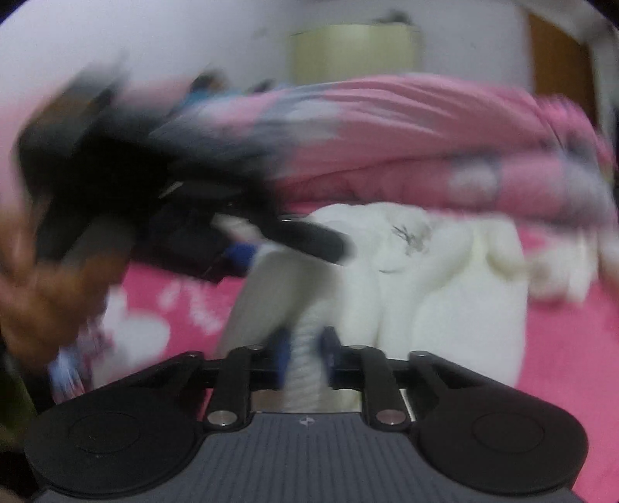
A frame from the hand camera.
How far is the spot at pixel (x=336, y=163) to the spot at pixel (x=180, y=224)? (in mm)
557 mm
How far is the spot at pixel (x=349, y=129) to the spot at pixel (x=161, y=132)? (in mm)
572 mm
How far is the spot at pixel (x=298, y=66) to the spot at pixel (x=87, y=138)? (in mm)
2602 mm
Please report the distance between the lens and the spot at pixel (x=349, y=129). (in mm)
586 mm
